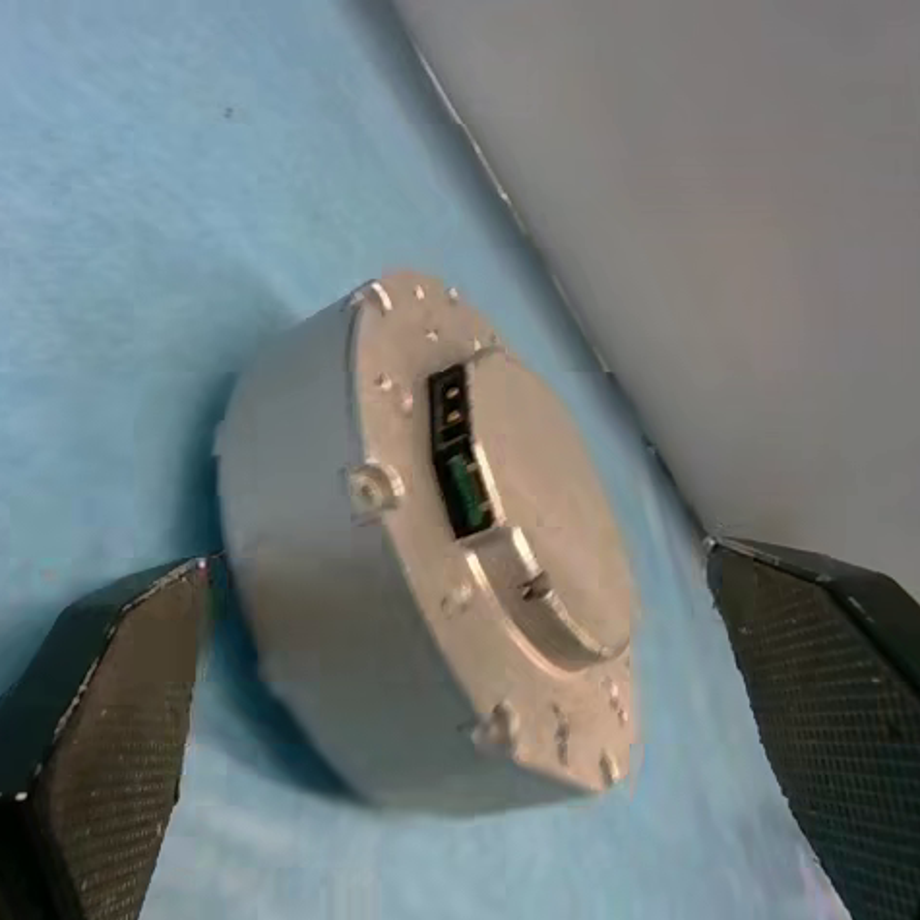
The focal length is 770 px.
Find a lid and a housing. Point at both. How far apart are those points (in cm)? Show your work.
Lid: at (527, 525), depth ≈ 12.2 cm
Housing: at (326, 562), depth ≈ 11.0 cm
Difference across the image ≈ 3.1 cm
Depth difference = 12.2 − 11.0 = 1.2 cm
Straight-line distance = √(difference across the image² + depth difference²) = √(3.1² + 1.2²) = 3.3 cm
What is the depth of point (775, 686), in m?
0.09
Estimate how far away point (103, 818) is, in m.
0.07
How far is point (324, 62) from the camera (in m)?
0.27
